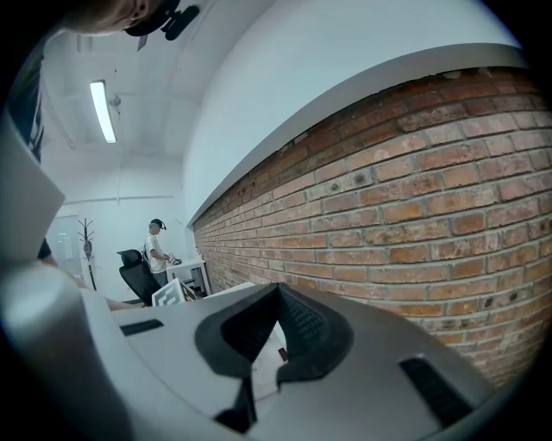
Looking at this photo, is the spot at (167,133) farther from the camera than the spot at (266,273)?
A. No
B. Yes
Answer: B
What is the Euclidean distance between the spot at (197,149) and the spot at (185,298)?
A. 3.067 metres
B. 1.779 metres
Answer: B
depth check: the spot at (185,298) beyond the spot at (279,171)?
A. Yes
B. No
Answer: B
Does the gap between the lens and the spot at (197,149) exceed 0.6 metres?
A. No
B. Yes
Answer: B
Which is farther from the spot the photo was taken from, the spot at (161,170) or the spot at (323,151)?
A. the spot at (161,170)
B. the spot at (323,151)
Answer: A
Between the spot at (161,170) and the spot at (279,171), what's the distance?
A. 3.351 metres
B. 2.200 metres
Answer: A
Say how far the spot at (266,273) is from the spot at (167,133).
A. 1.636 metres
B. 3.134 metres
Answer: B
